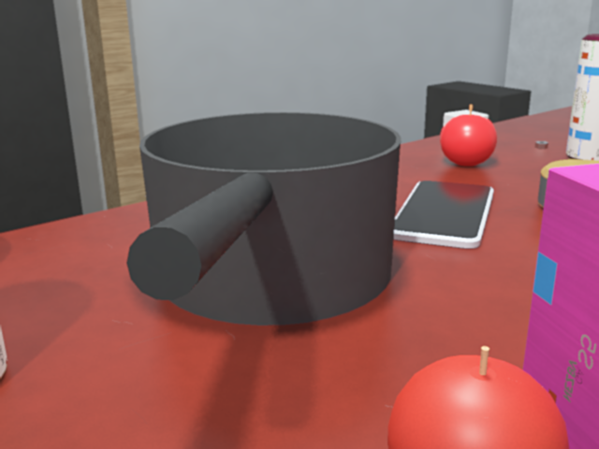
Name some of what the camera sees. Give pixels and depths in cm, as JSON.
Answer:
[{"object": "phone", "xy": [445, 214], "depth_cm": 53.4}]

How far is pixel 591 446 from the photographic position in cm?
25.4

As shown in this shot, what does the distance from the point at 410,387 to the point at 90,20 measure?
95.85 inches

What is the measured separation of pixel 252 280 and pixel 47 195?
1.99 metres

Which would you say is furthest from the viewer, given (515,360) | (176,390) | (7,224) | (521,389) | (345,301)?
(7,224)

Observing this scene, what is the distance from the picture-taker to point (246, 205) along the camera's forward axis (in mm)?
268

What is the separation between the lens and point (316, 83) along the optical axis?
274.9cm

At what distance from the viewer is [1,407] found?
31.0cm

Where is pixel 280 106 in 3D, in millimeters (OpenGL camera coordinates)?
(-82, 505, -2742)

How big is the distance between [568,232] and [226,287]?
196 mm

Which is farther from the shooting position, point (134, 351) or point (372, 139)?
point (372, 139)

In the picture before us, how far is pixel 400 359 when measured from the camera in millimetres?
345

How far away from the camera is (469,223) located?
0.51 metres

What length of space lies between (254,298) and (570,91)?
2667 millimetres

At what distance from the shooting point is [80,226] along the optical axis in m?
0.54

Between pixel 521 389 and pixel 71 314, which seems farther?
pixel 71 314

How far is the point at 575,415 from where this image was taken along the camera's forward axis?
262 mm

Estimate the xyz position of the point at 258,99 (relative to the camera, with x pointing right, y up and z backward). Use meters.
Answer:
(-0.171, 0.526, -2.709)
